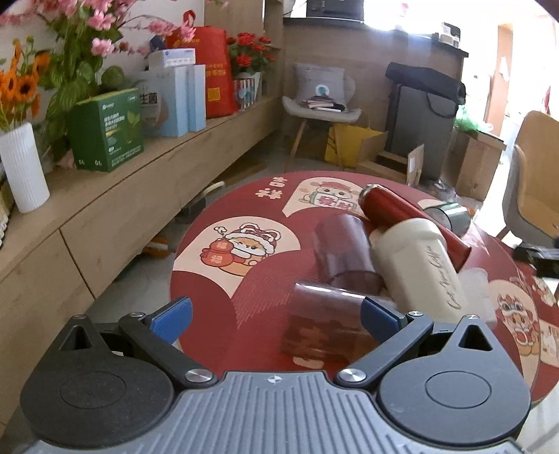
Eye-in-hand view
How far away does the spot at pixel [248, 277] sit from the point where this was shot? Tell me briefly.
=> About 30.3 centimetres from the camera.
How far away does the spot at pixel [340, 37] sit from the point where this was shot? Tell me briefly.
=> About 140.2 centimetres from the camera.
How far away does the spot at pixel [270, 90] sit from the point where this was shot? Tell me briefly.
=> About 170.5 centimetres from the camera.
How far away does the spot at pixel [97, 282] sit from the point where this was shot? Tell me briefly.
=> About 52.8 centimetres from the camera.
